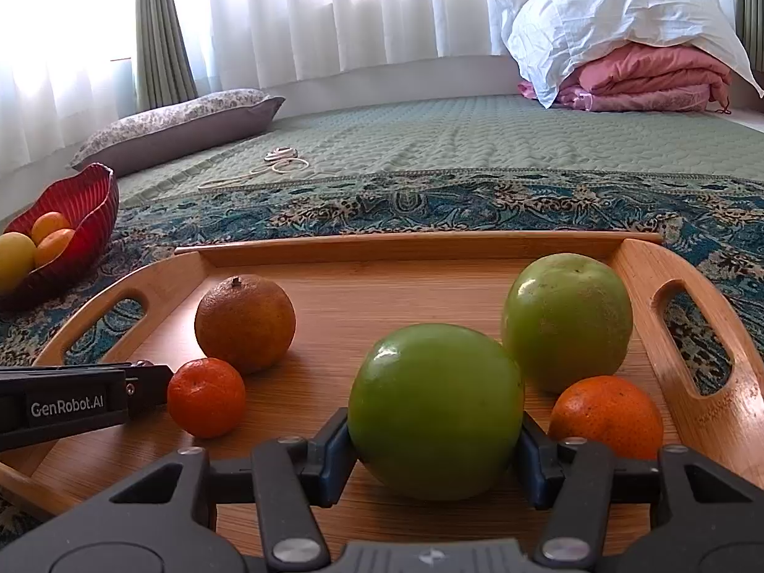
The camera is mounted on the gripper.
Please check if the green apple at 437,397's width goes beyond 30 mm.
yes
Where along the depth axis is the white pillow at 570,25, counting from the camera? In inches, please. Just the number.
41.6
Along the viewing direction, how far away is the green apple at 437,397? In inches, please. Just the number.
4.3
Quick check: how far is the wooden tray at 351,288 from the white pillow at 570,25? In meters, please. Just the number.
1.160
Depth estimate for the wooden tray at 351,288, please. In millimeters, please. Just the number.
294
